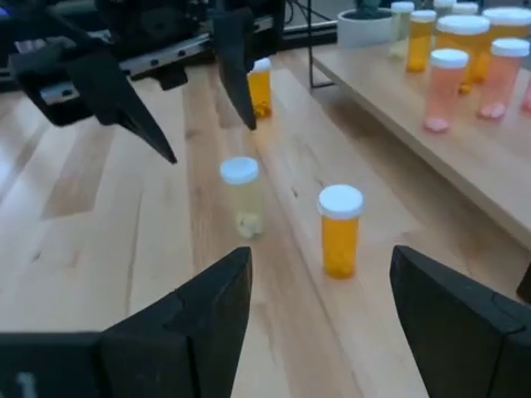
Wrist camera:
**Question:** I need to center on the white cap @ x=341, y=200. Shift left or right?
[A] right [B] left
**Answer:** [A]

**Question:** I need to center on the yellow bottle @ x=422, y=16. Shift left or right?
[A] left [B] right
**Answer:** [B]

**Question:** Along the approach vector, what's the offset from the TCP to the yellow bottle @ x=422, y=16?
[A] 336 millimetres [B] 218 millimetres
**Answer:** [A]

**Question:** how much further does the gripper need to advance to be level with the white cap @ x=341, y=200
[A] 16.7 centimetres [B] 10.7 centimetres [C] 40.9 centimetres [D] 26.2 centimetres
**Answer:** [B]

